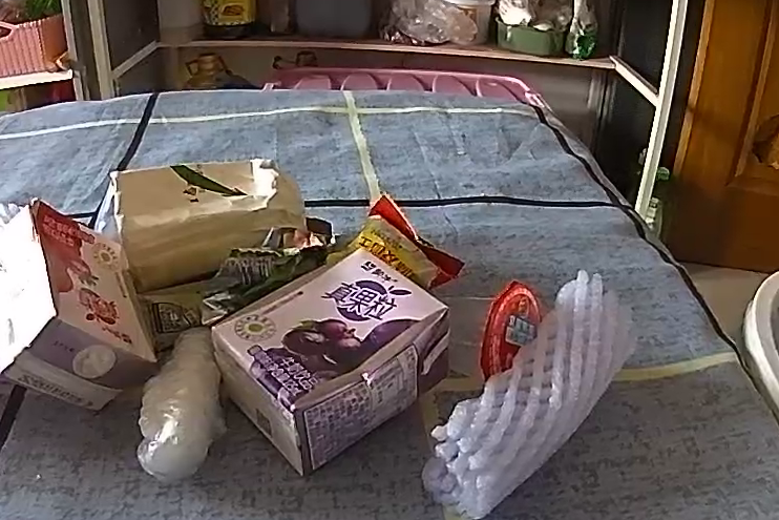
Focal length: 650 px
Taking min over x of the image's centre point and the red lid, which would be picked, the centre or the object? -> The centre.
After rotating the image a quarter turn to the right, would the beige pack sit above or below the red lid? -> Above.
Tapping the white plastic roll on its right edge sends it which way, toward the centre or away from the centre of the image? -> Away from the centre.
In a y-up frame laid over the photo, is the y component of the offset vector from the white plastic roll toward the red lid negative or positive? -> Positive.
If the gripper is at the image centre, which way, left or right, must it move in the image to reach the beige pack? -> Left.
